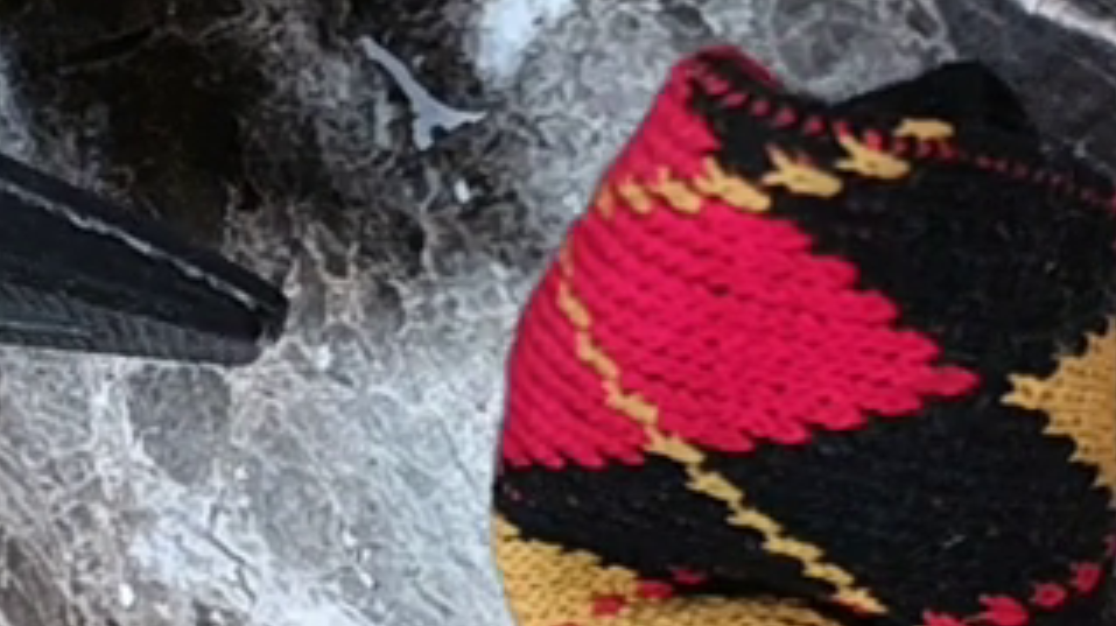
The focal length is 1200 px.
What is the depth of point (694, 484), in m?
0.08
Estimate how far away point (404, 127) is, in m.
0.13
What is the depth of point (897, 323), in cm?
7.1
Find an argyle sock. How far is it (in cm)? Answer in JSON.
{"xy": [813, 452], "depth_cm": 7.4}
